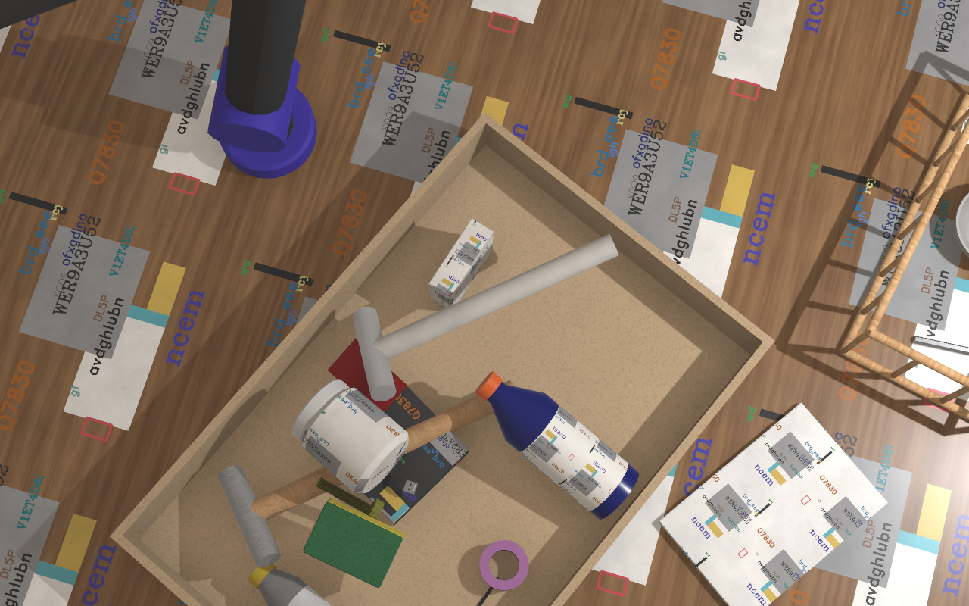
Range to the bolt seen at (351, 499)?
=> 1.46 meters
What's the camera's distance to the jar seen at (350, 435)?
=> 1.40 meters
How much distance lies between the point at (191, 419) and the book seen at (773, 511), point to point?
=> 0.64 meters
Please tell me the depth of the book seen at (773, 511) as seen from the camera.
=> 1.50 meters
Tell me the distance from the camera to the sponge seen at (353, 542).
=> 1.41 meters
